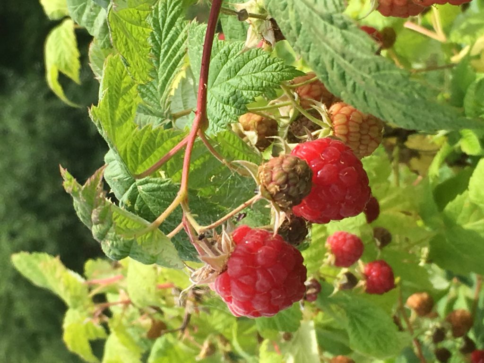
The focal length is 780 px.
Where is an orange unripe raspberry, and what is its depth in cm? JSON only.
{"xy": [356, 128], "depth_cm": 19.1}
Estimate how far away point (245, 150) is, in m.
0.20
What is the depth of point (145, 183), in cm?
19.0
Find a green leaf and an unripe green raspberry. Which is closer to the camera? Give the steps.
Green leaf: at (123, 123), depth ≈ 18.9 cm
Unripe green raspberry: at (286, 180), depth ≈ 16.5 cm
Depths: 16.5 < 18.9
Closer to the camera: unripe green raspberry
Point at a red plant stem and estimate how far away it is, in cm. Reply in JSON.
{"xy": [163, 159], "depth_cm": 18.4}
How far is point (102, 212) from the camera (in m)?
0.17
